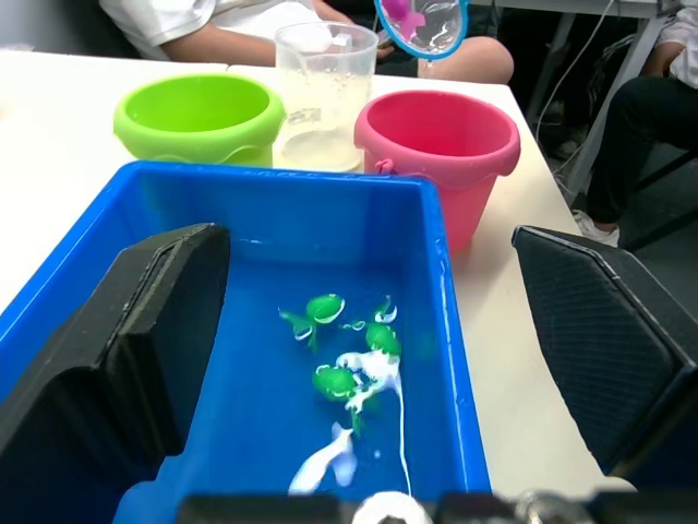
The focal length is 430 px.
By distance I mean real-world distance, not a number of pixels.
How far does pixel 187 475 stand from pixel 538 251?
18.6 centimetres

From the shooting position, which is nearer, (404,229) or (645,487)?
(645,487)

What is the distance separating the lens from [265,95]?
12.78 inches

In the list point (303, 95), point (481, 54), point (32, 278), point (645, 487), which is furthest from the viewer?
point (481, 54)

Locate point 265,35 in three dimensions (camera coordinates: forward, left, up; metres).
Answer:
(0.863, 0.165, 0.452)

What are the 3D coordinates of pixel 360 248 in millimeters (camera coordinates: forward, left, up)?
(286, -10, 6)

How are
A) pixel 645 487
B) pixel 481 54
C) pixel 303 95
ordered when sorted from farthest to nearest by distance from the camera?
pixel 481 54, pixel 303 95, pixel 645 487

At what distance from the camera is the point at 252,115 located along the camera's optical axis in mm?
346

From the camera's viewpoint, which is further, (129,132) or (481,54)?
(481,54)

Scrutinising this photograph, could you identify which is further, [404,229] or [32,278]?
[404,229]

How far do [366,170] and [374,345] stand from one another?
0.13 meters

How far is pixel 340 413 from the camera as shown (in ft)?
0.71

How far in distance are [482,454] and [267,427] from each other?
0.11 meters

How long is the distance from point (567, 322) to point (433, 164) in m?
0.20

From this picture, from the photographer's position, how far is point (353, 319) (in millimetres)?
261

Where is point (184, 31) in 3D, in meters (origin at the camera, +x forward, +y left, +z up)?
(0.834, 0.320, 0.447)

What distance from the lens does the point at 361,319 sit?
0.857ft

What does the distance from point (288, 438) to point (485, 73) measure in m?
0.86

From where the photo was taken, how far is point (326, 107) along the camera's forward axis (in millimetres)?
386

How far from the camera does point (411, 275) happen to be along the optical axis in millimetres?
248

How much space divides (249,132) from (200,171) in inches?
1.79

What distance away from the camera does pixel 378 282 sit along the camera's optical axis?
287mm

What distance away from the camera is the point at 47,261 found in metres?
0.20
